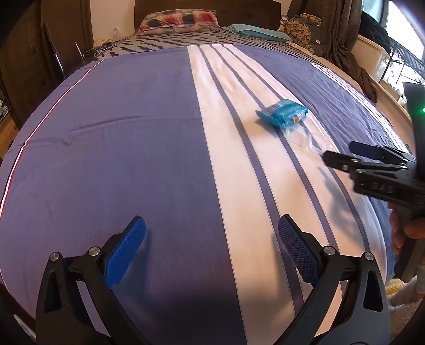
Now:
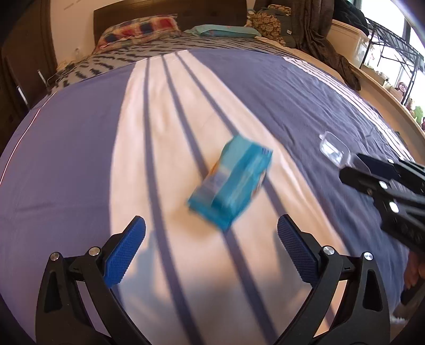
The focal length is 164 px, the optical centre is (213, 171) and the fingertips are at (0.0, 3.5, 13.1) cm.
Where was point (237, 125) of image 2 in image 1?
[282, 95]
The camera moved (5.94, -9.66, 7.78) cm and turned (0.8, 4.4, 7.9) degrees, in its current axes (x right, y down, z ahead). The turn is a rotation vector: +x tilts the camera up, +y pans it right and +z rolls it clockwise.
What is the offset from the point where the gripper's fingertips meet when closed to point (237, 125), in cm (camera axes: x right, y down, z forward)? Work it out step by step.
Match in image 1: (282, 95)
Lens distortion: too large to triangulate
Depth by eye ≈ 20.7 cm
Right of the camera ≈ 3.2 cm
Down from the camera ≈ -6.0 cm
Offset = (right, down, depth) − fingertips = (3.2, -6.0, 20.7) − (0.0, 3.5, 13.1) = (3.2, -9.5, 7.6) cm
If I closed now, would that point be between the fingertips? no
